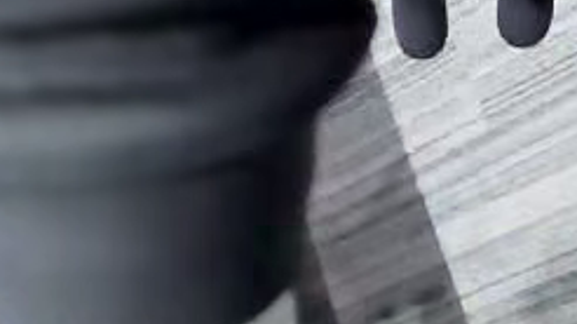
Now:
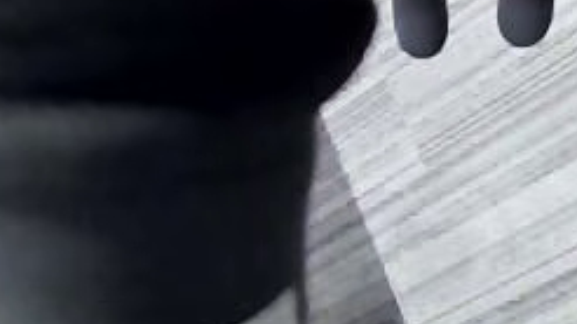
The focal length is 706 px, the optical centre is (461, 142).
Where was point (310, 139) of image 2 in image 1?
on the gripper
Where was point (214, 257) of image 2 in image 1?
on the gripper
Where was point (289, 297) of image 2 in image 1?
on the gripper
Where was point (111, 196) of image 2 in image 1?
on the gripper
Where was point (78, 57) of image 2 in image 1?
on the gripper
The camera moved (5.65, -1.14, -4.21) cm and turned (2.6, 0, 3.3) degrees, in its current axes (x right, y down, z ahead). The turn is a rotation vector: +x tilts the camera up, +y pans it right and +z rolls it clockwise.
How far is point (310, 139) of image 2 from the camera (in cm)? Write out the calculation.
In image 1: it moves with the camera, so can't triangulate
Estimated depth ~ 6.8 cm
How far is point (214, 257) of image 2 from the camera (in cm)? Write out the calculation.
In image 1: it moves with the camera, so can't triangulate
Estimated depth ~ 6.3 cm
